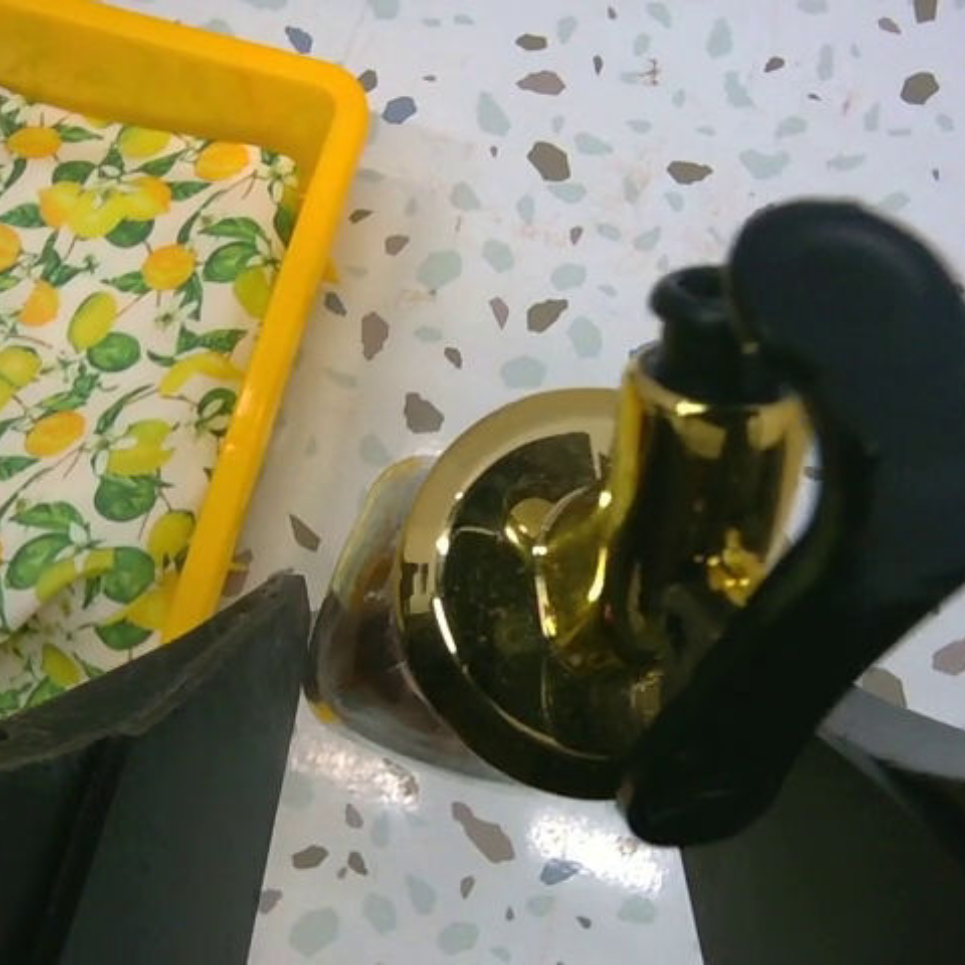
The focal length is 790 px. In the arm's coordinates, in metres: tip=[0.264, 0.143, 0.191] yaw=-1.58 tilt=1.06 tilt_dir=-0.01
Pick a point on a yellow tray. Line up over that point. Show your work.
Yellow tray: pixel (91, 59)
Spot straight below the gripper: (470, 616)
Offset right in the picture ~ -0.150 m
Offset up in the picture ~ 0.215 m
Picture right, in the arm's axes = (cos(yaw), sin(yaw)) = (cos(-1.58), sin(-1.58)) = (-0.009, -1.000)
Picture up, in the arm's axes = (-sin(yaw), cos(yaw)) = (1.000, -0.009)
Move = offset right * picture right + offset up * picture up = -0.150 * (-0.009, -1.000) + 0.215 * (1.000, -0.009) = (0.216, 0.148) m
Goal = tip + move = (0.264, 0.143) + (0.216, 0.148) = (0.480, 0.291) m
Distance to move = sqrt(0.216**2 + 0.148**2) = 0.262 m
Lined up already (within 0.02 m)? 0.262 >= 0.02, so no
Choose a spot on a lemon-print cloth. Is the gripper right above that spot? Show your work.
Lemon-print cloth: pixel (47, 280)
Spot straight below the gripper: (470, 616)
Offset right in the picture ~ -0.169 m
Offset up in the picture ~ 0.130 m
Picture right, in the arm's axes = (cos(yaw), sin(yaw)) = (cos(-1.58), sin(-1.58)) = (-0.009, -1.000)
Picture up, in the arm's axes = (-sin(yaw), cos(yaw)) = (1.000, -0.009)
Move = offset right * picture right + offset up * picture up = -0.169 * (-0.009, -1.000) + 0.130 * (1.000, -0.009) = (0.132, 0.168) m
Goal = tip + move = (0.264, 0.143) + (0.132, 0.168) = (0.396, 0.311) m
Distance to move = sqrt(0.132**2 + 0.168**2) = 0.214 m
Lined up (within 0.02 m)? 0.214 >= 0.02, so no
